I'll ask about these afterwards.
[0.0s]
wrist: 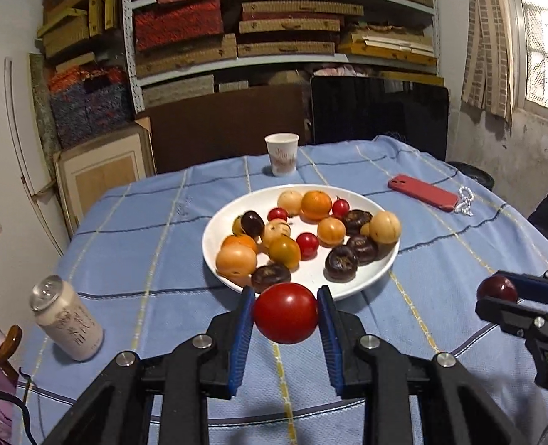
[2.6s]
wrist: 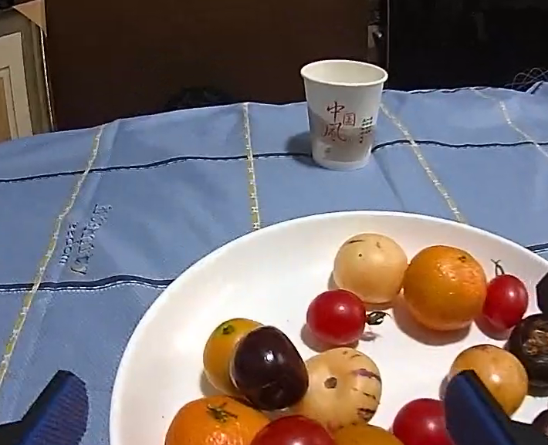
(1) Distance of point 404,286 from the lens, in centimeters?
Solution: 24.2 centimeters
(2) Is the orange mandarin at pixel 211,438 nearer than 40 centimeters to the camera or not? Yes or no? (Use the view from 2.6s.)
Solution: yes
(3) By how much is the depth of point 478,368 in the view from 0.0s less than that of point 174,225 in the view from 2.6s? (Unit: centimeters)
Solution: 18.8 centimeters
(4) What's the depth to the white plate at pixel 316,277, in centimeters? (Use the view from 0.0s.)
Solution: 28.9 centimeters
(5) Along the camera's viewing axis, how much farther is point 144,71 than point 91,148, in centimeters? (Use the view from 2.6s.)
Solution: 65.0 centimeters
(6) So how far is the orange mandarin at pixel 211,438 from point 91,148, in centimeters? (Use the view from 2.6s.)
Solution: 37.6 centimeters
